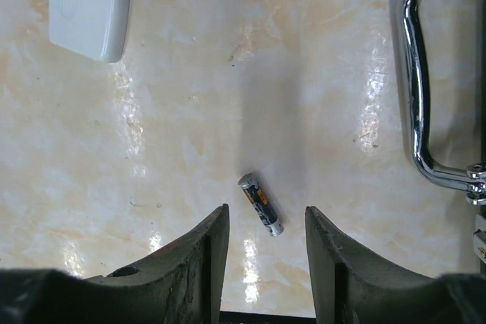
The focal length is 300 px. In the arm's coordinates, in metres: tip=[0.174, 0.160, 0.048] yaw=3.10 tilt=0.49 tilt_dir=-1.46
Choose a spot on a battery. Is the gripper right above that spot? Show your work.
Battery: at (249, 181)
Where the gripper would land: (273, 179)
Offset right in the image ≈ -0.013 m
Offset up in the image ≈ 0.000 m
Image right, in the arm's axes = (cos(yaw), sin(yaw)) = (cos(3.10), sin(3.10)) = (-0.999, 0.042)
Image up, in the arm's axes = (-sin(yaw), cos(yaw)) = (-0.042, -0.999)
Move = offset right × image right + offset up × image up = -0.013 × (-0.999, 0.042) + 0.000 × (-0.042, -0.999) = (0.013, -0.001) m
Target = tip + move = (0.174, 0.160) + (0.013, -0.001) = (0.187, 0.159) m
Length of the move = √(0.013² + (-0.001)²) = 0.013 m
Lined up (within 0.02 m)? 0.013 < 0.02, so yes
